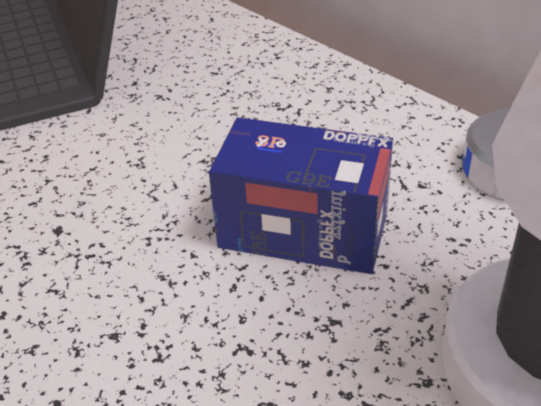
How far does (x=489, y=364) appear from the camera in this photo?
45.2 centimetres

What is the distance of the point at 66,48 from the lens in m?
0.778

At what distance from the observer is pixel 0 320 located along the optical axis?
21.11 inches

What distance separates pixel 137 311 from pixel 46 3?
454 millimetres

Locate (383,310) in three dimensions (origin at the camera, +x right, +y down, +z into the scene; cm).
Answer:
(7.7, 7.3, 52.9)

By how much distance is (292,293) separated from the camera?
54.4 centimetres

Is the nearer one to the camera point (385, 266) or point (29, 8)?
point (385, 266)

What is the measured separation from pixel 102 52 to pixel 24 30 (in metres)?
0.166

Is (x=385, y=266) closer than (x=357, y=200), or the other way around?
(x=357, y=200)

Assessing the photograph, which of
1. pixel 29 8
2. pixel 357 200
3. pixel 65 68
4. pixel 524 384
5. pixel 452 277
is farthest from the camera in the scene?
pixel 29 8

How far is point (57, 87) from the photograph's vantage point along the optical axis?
0.725 metres

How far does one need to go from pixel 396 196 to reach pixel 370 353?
0.155 meters

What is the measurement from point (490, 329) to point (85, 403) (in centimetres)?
25.2

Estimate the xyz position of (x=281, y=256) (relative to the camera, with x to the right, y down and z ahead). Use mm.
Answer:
(8, 39, 566)

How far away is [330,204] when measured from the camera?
0.519m

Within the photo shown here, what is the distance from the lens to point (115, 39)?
812mm

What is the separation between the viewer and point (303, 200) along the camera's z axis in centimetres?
52.3

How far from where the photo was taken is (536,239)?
0.395 metres

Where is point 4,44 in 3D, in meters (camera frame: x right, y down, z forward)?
(-0.268, -0.160, 0.787)

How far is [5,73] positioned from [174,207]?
25.6 cm

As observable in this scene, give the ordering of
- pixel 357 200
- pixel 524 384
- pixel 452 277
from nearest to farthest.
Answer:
1. pixel 524 384
2. pixel 357 200
3. pixel 452 277

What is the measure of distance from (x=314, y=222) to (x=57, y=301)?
18.9 cm
